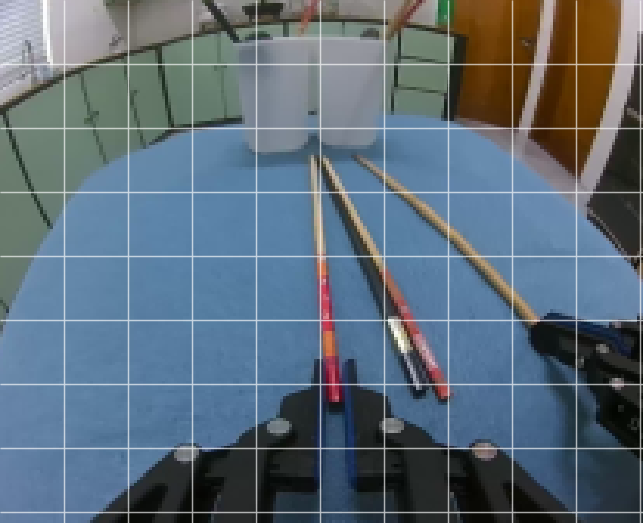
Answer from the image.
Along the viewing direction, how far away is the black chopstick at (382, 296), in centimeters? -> 15.4 cm
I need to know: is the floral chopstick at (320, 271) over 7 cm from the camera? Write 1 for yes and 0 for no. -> 1
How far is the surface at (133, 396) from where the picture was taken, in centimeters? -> 11.3 cm
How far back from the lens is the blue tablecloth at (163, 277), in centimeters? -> 17.0 cm
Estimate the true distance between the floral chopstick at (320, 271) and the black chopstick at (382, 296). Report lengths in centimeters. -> 3.7 cm
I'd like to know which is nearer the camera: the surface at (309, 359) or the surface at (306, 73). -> The surface at (309, 359)
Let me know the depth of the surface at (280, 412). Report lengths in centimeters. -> 8.9 cm
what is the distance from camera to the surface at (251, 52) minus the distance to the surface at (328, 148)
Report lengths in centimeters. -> -8.7 cm
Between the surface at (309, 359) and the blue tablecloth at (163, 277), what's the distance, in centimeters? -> 10.8 cm
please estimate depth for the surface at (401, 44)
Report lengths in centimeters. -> 152.0 cm
